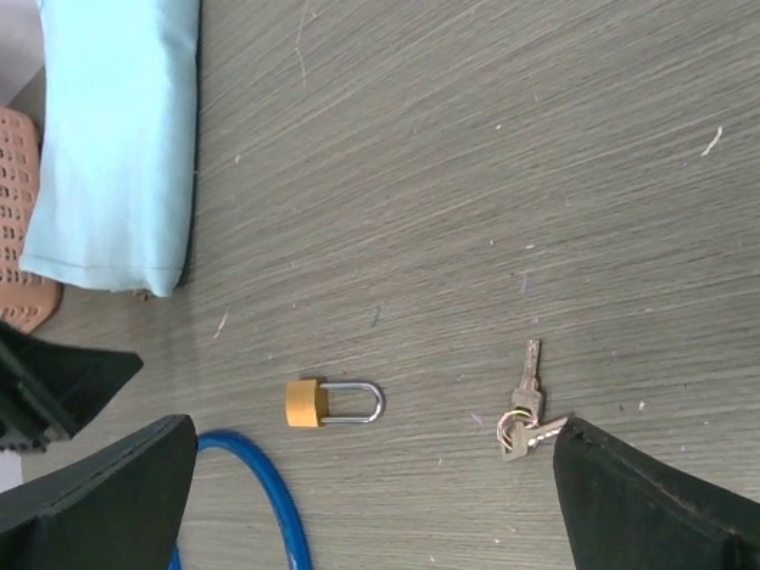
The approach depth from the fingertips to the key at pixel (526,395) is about 10 centimeters.
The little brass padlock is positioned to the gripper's left.
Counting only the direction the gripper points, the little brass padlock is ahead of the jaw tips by 14 centimeters.
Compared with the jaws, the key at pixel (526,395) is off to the right.
